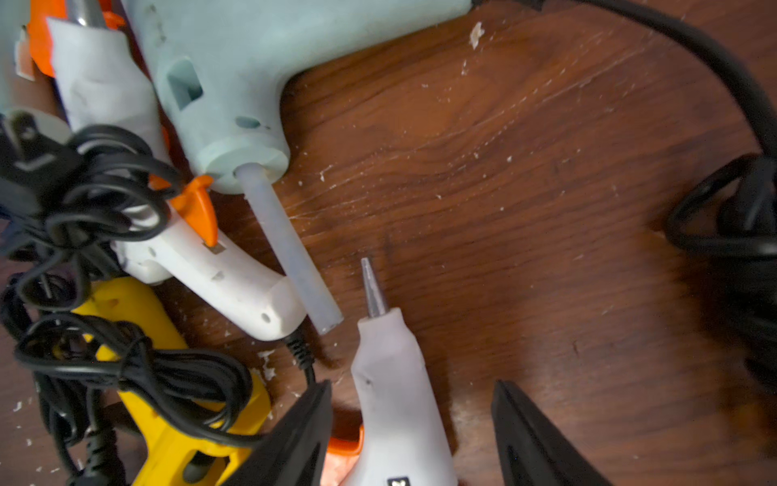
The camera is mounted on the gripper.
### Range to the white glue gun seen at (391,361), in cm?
11.3

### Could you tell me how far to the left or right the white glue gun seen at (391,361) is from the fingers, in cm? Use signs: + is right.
-0.9

